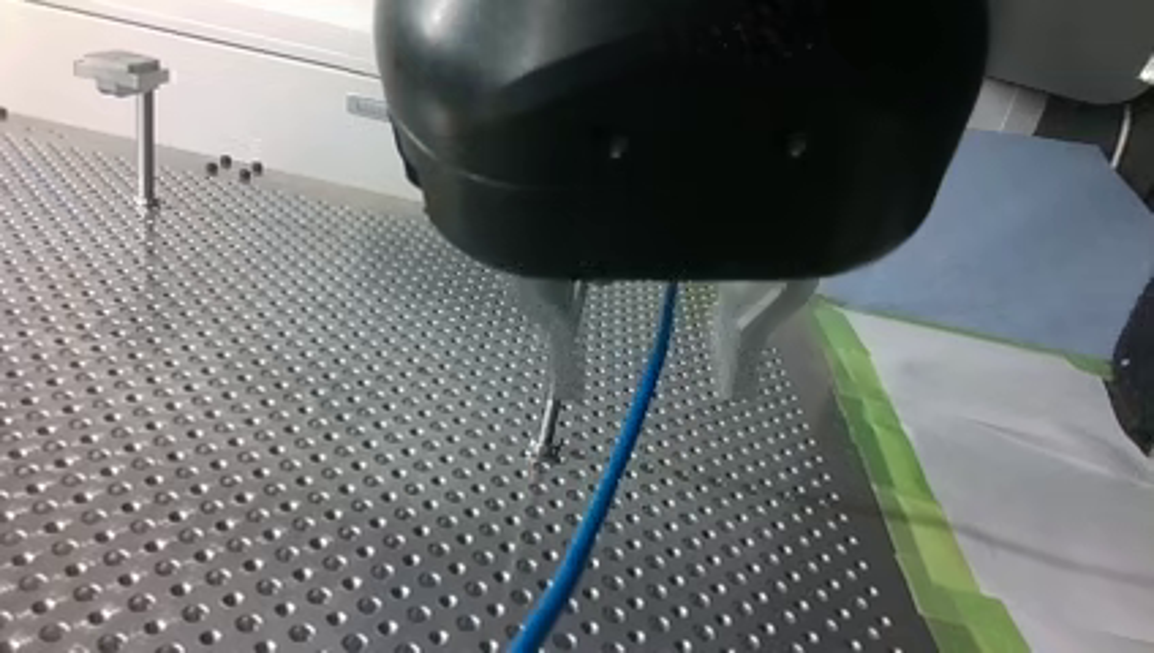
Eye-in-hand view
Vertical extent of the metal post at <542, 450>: 1.2 inches
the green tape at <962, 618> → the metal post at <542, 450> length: 8.9 inches
